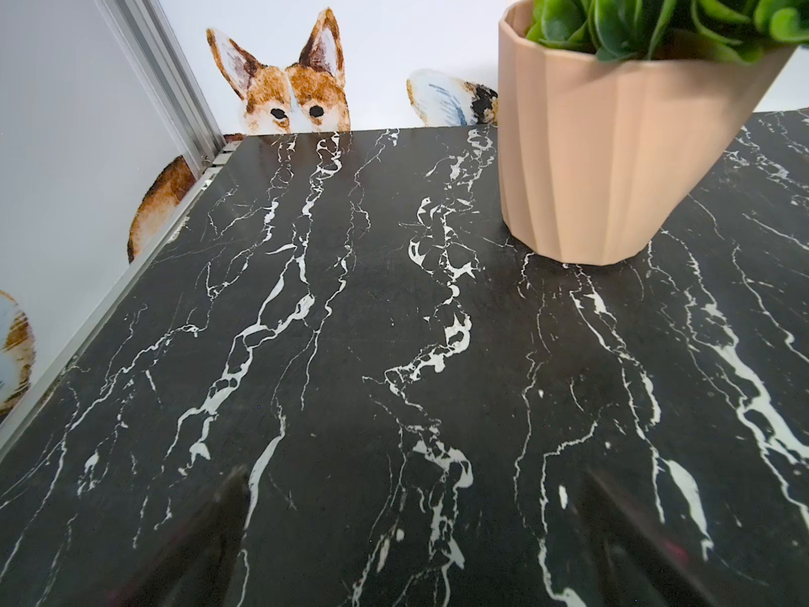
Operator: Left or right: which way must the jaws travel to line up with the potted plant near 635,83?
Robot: right
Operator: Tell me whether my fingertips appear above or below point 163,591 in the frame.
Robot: above
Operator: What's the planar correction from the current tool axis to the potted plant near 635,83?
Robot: right by 8.8 cm / up by 9.8 cm
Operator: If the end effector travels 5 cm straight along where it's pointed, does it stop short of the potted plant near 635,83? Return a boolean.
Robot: true
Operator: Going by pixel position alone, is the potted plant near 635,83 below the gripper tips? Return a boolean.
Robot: false
